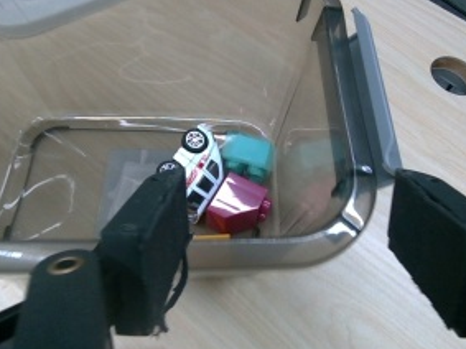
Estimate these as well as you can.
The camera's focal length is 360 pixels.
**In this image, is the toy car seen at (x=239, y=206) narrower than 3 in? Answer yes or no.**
yes

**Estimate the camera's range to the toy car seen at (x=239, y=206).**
9 in

